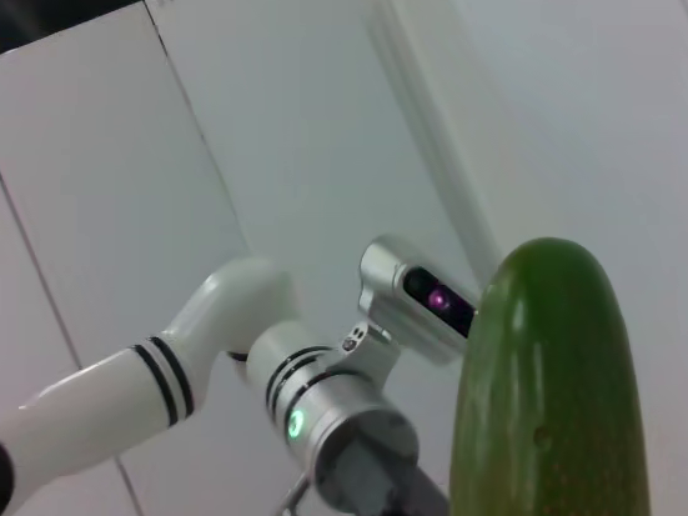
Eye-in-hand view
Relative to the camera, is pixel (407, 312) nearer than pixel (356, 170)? yes
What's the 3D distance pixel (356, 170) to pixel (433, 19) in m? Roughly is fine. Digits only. 0.4
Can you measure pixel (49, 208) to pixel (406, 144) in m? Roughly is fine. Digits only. 0.7
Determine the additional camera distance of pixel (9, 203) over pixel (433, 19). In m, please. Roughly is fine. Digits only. 0.4
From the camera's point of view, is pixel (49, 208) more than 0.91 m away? yes
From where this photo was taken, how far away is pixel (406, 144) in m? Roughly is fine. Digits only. 1.4
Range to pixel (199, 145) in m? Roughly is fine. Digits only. 1.5
